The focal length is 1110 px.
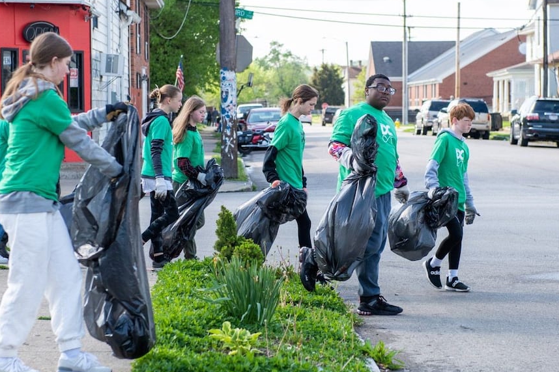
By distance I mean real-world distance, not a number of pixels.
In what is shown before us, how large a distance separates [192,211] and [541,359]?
4177mm

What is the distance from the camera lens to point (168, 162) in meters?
9.76

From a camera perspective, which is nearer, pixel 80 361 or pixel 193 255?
pixel 80 361

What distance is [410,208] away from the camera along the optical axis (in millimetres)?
9150

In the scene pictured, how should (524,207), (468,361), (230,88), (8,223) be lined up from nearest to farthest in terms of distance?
(8,223) < (468,361) < (524,207) < (230,88)

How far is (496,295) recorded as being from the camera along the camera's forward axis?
919 centimetres

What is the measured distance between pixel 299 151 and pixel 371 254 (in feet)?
4.80

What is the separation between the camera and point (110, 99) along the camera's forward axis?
2842 centimetres

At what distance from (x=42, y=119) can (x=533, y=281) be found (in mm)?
5658

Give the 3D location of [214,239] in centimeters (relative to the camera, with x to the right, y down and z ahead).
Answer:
(-76, 63, 1294)

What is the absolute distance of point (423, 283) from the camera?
392 inches

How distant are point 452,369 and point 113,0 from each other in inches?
983

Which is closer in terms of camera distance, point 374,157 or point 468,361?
point 468,361

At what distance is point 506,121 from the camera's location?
243ft

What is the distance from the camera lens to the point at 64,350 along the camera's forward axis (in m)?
5.75

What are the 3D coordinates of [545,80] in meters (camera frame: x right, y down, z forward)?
(13.85, -5.47, 57.38)

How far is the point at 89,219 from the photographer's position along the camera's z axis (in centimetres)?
587

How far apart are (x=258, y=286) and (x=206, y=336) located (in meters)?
0.56

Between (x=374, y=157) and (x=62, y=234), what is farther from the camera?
(x=374, y=157)

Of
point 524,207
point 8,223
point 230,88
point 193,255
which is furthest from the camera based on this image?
point 230,88

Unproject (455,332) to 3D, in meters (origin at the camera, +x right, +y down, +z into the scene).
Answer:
(1.23, 1.02, 7.69)

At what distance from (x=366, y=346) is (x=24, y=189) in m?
2.39

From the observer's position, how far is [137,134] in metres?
6.02
